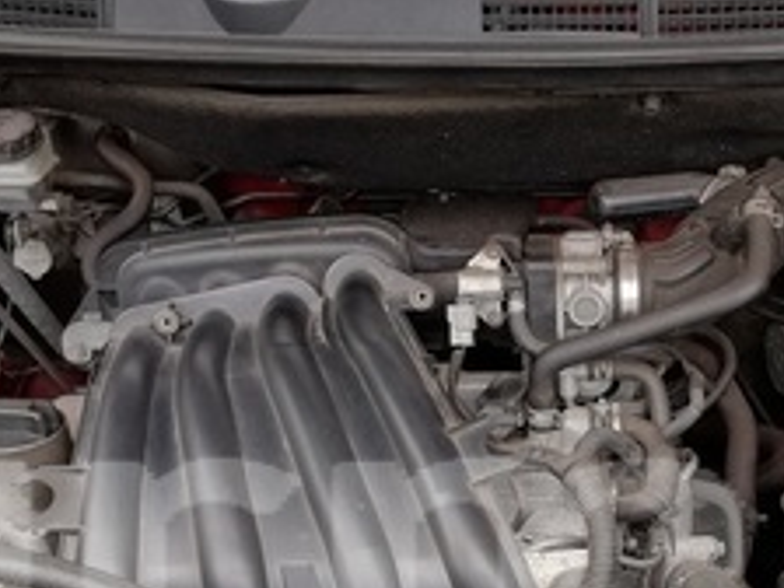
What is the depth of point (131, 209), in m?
1.23
